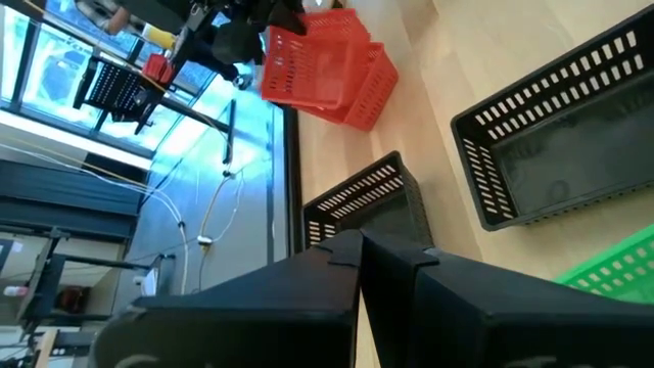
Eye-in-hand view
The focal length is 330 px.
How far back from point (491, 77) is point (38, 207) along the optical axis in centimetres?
374.7 centimeters

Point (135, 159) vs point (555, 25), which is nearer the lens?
Point (555, 25)

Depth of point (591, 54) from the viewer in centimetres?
24.2 centimeters

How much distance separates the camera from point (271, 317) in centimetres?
3.6 centimeters

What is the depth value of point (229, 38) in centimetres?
37.6 centimeters

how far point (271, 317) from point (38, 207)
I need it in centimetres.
545.3 centimeters

